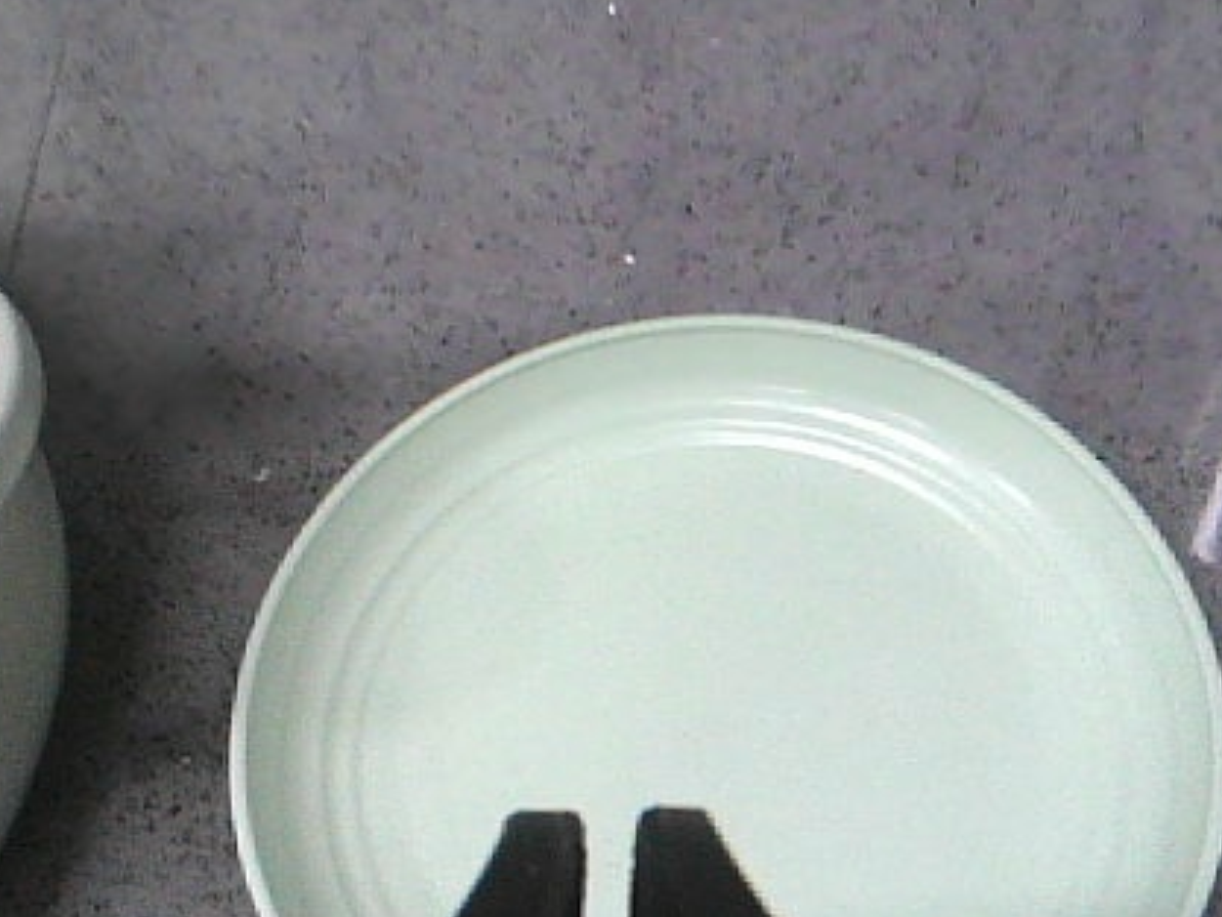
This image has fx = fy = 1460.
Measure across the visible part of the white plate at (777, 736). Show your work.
Actual size ≈ 19.5 cm
Edges: (235, 819), (1218, 670)
Size in the image = √((1218 - 235)² + (819 - 670)²) = 994 px
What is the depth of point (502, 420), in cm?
34.6
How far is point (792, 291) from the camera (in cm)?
39.4
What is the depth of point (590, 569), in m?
0.340
